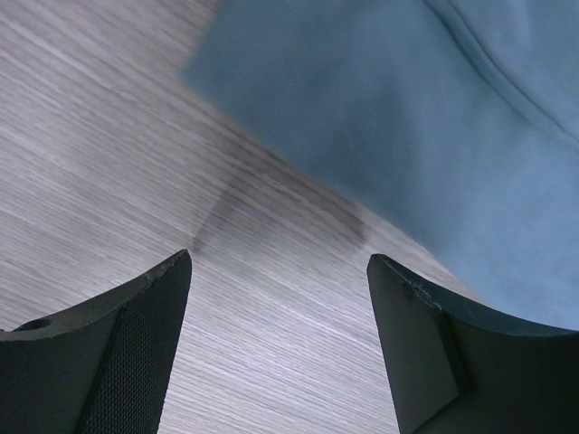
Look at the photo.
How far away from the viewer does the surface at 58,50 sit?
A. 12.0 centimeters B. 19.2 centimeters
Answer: A
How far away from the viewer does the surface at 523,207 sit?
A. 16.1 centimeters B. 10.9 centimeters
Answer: A
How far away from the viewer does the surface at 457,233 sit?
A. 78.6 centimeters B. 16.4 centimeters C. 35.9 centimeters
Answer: B
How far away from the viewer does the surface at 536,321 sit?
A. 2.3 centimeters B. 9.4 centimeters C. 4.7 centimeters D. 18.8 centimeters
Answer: D
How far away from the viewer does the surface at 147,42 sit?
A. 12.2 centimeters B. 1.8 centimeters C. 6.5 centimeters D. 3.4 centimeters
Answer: A
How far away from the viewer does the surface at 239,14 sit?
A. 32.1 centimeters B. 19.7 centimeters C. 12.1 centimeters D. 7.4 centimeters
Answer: C
